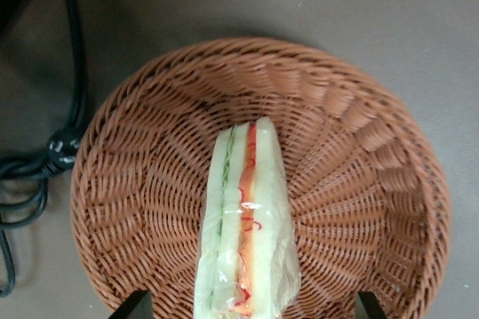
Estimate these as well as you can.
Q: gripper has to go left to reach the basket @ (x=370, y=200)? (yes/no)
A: no
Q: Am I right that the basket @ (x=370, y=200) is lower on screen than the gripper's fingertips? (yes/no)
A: no
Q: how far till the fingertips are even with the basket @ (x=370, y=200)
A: 12.8 centimetres
